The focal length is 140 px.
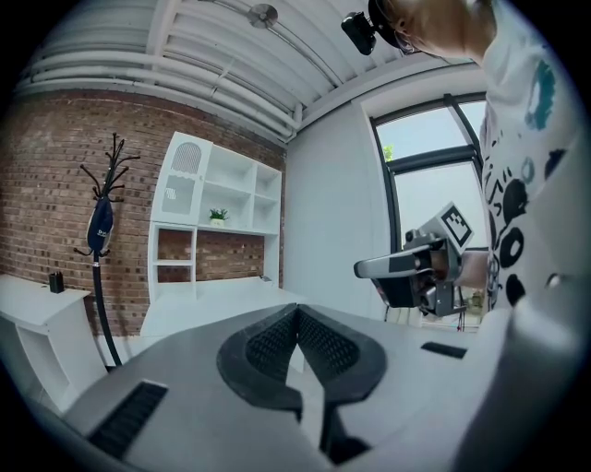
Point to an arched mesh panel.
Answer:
[187, 157]

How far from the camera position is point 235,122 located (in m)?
1.347

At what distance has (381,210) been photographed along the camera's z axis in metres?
0.980

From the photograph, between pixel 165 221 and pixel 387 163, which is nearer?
pixel 165 221

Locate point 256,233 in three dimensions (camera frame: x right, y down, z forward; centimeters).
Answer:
(-35.3, -0.6, 122.7)

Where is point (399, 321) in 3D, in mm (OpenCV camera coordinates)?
(800, 672, 823)

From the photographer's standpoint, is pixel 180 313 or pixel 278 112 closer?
pixel 180 313

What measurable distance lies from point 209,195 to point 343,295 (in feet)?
4.844

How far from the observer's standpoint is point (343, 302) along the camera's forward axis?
44.60 inches

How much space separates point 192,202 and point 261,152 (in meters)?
1.191

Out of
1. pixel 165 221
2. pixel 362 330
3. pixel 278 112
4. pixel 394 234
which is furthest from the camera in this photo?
pixel 278 112

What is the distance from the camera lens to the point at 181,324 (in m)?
0.487

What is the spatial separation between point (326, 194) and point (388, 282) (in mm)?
1282

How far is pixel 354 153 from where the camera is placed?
116.9 cm

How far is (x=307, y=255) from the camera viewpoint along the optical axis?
147.1 centimetres

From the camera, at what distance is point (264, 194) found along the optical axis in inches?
59.14

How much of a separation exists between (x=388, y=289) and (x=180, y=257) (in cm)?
134.6

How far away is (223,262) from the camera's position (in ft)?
4.024
